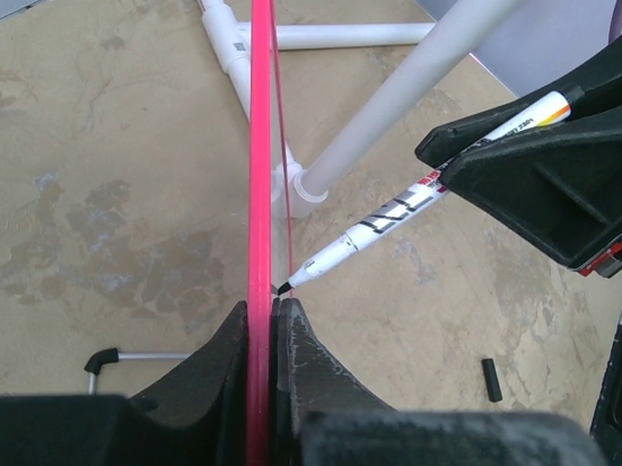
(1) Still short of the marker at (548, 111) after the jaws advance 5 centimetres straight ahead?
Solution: Yes
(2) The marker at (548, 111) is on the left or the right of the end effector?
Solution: right
